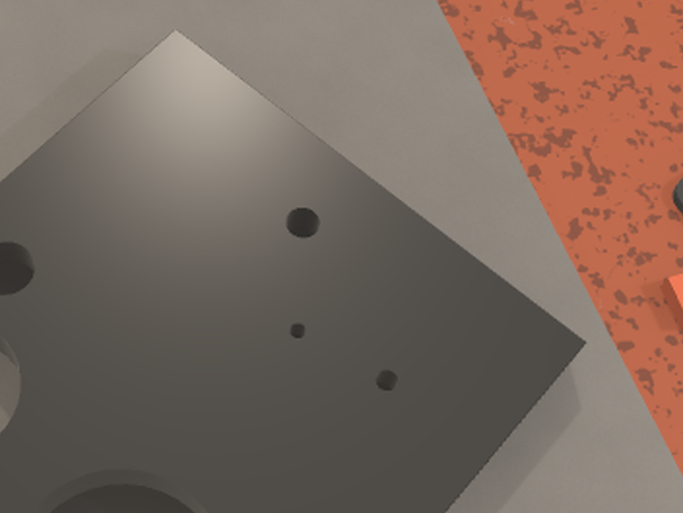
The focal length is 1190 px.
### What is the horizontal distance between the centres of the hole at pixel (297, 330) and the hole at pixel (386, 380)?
2.7 cm

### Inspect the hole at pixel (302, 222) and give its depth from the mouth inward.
1.2 cm

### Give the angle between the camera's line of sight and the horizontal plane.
62°

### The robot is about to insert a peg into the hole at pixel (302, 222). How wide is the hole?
1.0 cm

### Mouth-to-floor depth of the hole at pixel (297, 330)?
0.7 cm

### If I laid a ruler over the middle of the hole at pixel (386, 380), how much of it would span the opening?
0.6 cm

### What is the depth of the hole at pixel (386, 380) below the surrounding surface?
1.0 cm

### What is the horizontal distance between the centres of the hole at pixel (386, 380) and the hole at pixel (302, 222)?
5.2 cm

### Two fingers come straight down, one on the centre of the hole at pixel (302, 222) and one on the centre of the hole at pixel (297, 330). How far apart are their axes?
3.3 cm

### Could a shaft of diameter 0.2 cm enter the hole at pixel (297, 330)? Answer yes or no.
Yes

